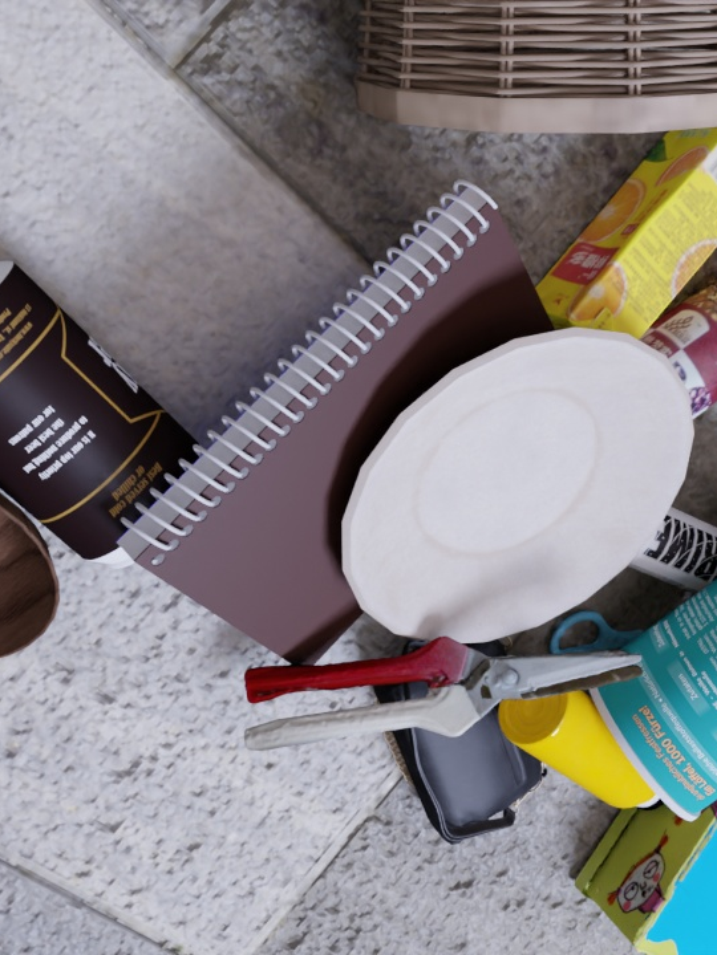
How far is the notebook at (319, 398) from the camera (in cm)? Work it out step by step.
Endpoints: (506, 224), (167, 584)
Physical span ≈ 23.0 cm
Span in the image = √((506 − 167)² + (584 − 224)²) = 494 px
Focal length ≈ 1220 px
Distance = focal length × physical span / span in the image = 1220 × 23.0 / 494 = 56.8 cm
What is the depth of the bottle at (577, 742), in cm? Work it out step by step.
Endpoints: (504, 701), (655, 802)
Physical span ≈ 10.1 cm
Span in the image = √((655 − 504)² + (802 − 701)²) = 182 px
Distance = focal length × physical span / span in the image = 1220 × 10.1 / 182 = 67.7 cm
